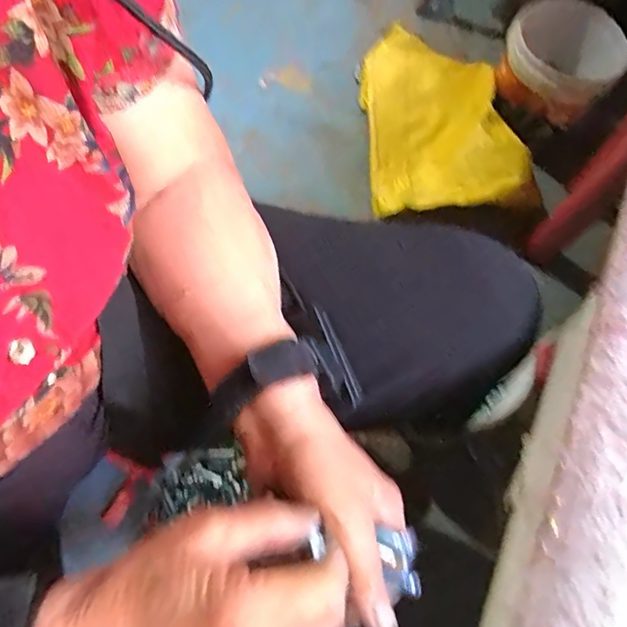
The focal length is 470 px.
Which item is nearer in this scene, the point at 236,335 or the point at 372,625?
the point at 372,625

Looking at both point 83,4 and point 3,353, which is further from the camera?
point 3,353

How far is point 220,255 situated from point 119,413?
139 mm

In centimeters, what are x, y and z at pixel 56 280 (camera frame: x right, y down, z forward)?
(-13.2, -1.7, 24.3)

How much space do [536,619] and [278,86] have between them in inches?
39.58

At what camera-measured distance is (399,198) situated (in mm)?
832

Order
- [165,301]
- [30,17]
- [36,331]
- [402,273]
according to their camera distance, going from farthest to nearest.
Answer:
1. [402,273]
2. [165,301]
3. [36,331]
4. [30,17]

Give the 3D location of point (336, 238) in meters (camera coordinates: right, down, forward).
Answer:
(0.046, -0.149, 0.949)

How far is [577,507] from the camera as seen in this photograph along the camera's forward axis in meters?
0.239

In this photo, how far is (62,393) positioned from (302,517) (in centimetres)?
16.0

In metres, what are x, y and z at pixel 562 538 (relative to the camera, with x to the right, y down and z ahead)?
(0.122, 0.110, 0.233)

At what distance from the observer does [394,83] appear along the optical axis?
3.114ft

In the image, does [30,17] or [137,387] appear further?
[137,387]

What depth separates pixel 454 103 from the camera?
0.880 meters

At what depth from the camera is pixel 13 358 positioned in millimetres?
235

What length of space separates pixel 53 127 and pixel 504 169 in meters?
0.777

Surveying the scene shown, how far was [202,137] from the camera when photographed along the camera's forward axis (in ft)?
1.020

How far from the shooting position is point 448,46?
3.408 ft

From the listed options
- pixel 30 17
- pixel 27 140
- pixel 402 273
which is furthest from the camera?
pixel 402 273

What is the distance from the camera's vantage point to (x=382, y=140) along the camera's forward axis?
87.7cm

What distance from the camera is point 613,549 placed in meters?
0.229

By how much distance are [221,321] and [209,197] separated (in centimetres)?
8.2

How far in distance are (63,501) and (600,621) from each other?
0.347 meters
